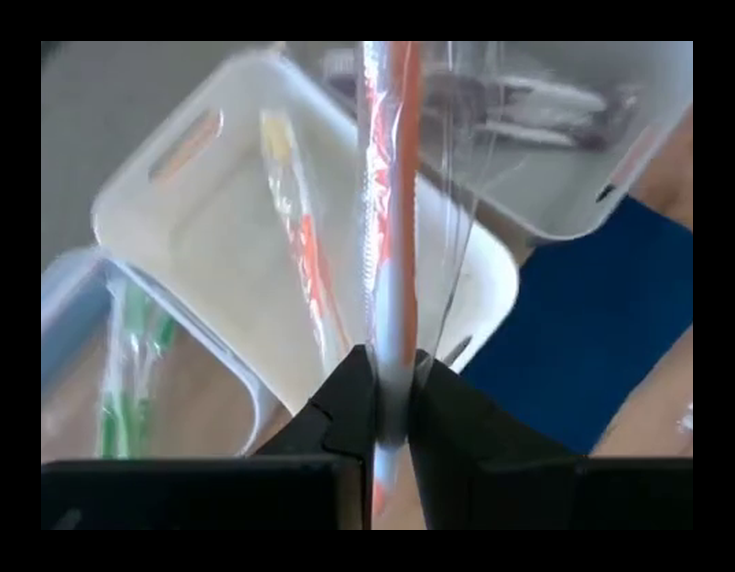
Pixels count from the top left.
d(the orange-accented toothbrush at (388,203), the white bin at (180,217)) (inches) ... 9
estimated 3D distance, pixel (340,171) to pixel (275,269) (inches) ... 3
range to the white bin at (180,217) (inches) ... 11
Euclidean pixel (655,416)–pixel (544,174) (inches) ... 7
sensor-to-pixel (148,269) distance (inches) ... 10
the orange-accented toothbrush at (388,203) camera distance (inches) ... 4
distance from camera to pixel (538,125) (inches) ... 11
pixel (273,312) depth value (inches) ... 11
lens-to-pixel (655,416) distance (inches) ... 11
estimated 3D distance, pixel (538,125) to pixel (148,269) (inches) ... 10
